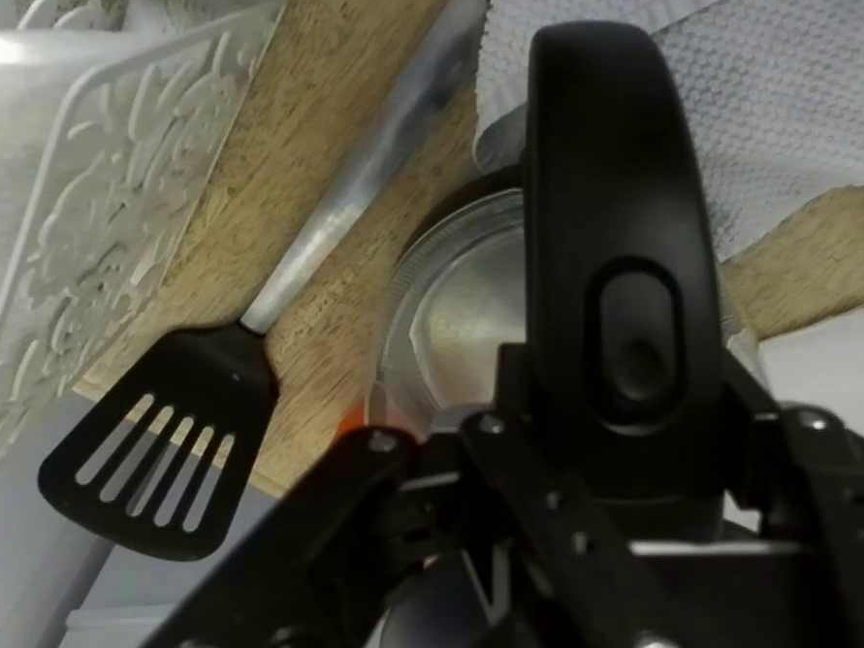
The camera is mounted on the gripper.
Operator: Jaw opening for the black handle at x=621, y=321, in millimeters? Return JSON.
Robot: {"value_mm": 36}
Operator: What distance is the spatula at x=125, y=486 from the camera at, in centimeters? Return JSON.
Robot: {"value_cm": 33.3}
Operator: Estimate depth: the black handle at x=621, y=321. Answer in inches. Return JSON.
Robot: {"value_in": 5.2}
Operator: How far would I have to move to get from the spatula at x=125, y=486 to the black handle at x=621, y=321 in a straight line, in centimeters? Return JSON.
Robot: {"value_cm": 29.0}
